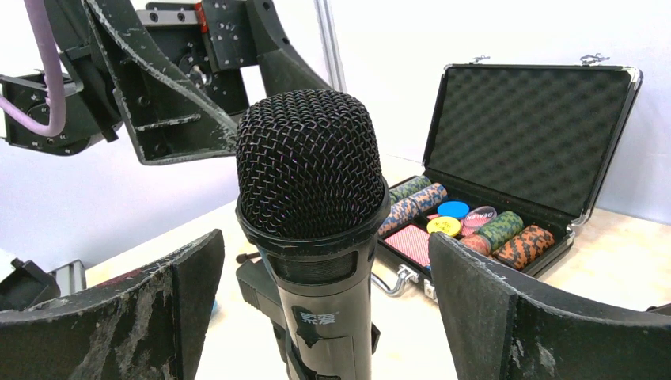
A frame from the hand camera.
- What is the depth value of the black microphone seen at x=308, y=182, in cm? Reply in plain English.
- Somewhere near 8.9 centimeters.
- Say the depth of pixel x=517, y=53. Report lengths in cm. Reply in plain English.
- 57.9 centimeters or so.
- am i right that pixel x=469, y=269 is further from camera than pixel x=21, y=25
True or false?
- False
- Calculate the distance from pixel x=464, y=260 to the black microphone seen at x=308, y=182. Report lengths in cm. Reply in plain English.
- It comes to 5.9 centimeters.
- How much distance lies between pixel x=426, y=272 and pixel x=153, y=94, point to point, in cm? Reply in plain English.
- I get 35.5 centimeters.
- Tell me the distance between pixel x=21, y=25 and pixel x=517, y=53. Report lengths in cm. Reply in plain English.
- Close to 83.5 centimeters.
